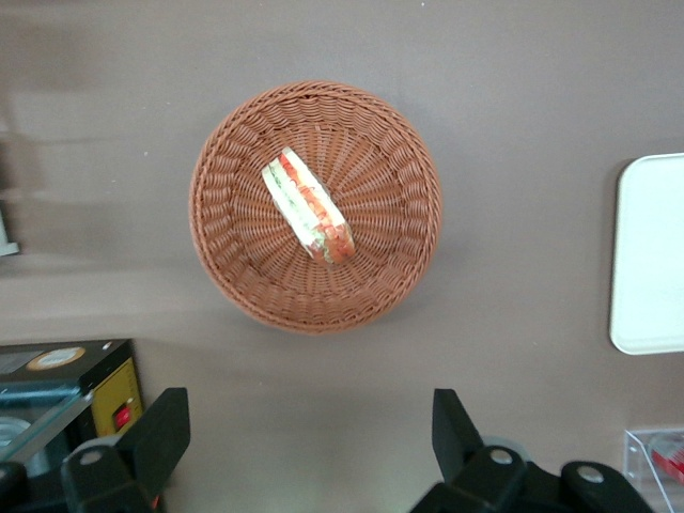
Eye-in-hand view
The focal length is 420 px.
- Seen in this image, does the gripper lie left or right of the round reddish-brown basket at (230, 278)?
1: left
2: right
- 2
- What 3D move in camera directions (left/right, up/down, forward/back) takes the sandwich at (308, 207) to the position of the round reddish-brown basket at (230, 278)?
1: right by 10.2cm, up by 7.6cm, forward by 7.9cm
2: left by 10.2cm, up by 7.6cm, forward by 7.9cm
3: left by 10.2cm, down by 7.6cm, forward by 7.9cm
4: right by 10.2cm, down by 7.6cm, forward by 7.9cm
- 3
